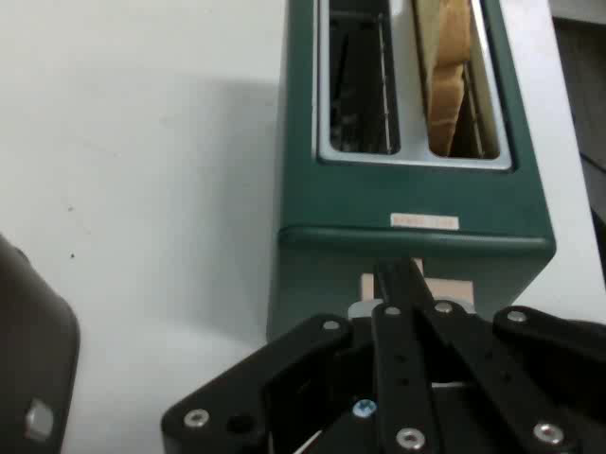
**Question:** How far is pixel (329, 295) from me, looking through this camera? (Unit: mm) A rough figure will do.
**Answer:** 305 mm

**Question:** What's the depth of pixel (536, 295) in this frame? (Unit: mm) A rough figure will do.
**Answer:** 431 mm

**Question:** Report the depth value at pixel (331, 199). (Unit: mm) A rough figure will do.
**Answer:** 273 mm

**Question:** Which is nearer to the camera, would you say: pixel (98, 186) or pixel (438, 237)?
**Answer:** pixel (438, 237)

**Question:** How far is pixel (41, 264) from me, looking through this camera? (Unit: mm) A rough figure will do.
**Answer:** 422 mm

**Question:** Pixel (98, 186) to pixel (438, 237), how far? (Unit: mm) A rough figure will do.
**Answer:** 301 mm

**Question:** What depth would a depth sensor at the camera report for pixel (22, 361)? (Unit: mm) A rough figure will do.
**Answer:** 311 mm

